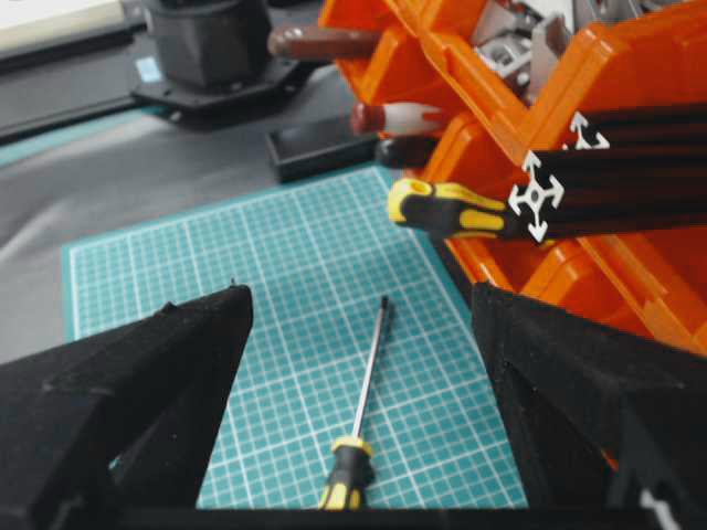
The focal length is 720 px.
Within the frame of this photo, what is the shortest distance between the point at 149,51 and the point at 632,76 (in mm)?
605

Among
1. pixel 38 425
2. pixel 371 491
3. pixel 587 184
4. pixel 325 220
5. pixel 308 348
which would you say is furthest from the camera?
pixel 325 220

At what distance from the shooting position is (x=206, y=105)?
672mm

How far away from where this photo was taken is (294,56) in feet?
1.523

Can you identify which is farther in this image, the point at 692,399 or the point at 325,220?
the point at 325,220

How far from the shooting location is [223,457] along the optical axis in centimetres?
45.5

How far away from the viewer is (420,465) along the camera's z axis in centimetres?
44.0

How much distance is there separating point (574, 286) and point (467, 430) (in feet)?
0.599

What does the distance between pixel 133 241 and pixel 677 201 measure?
1.503ft

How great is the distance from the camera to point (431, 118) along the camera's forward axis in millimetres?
415

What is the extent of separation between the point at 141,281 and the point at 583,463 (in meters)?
0.479

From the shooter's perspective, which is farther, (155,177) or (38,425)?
(155,177)

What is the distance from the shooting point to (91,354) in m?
0.095

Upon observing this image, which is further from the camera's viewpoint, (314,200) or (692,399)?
(314,200)

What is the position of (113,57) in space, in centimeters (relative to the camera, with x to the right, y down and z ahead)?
(-25.4, -23.4, 77.1)

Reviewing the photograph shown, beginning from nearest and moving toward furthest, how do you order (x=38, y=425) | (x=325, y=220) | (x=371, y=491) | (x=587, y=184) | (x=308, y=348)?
(x=38, y=425)
(x=587, y=184)
(x=371, y=491)
(x=308, y=348)
(x=325, y=220)

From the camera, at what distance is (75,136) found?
2.245ft

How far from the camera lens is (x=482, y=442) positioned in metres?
0.446

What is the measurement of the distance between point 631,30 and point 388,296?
320 mm

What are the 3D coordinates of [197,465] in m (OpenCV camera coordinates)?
(-0.025, 0.032, 0.119)

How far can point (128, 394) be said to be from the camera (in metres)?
0.087

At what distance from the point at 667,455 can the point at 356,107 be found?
349 mm

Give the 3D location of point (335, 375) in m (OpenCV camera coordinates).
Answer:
(-0.010, 0.069, 0.491)
